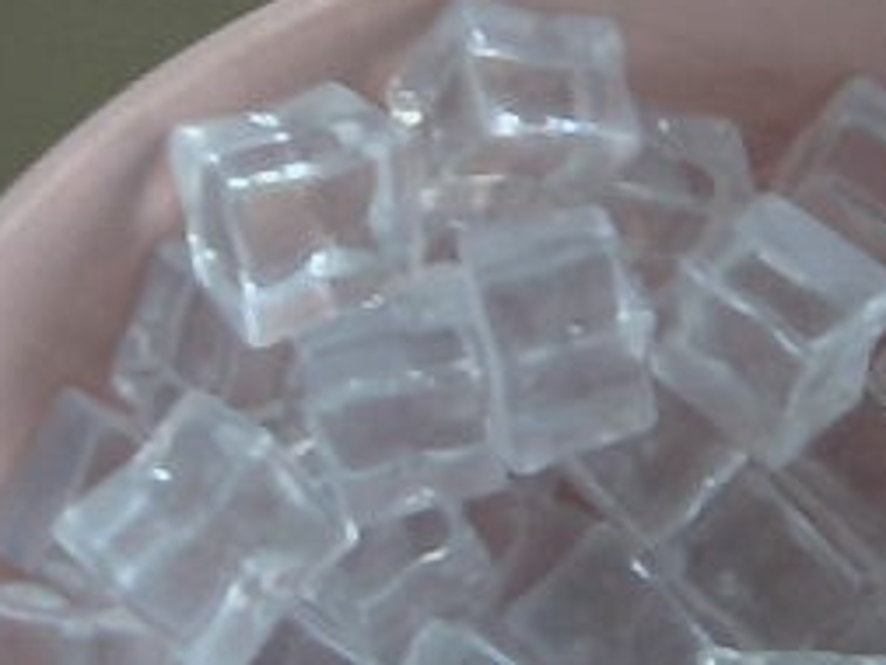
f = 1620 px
Query: Give me the width of the ice seen at (302,197), please. I need it in centimetres.
Result: ~2.9 cm.
Query: How far from the camera would you say the ice seen at (302,197) is (centimetres)?
Result: ~19.4 cm.
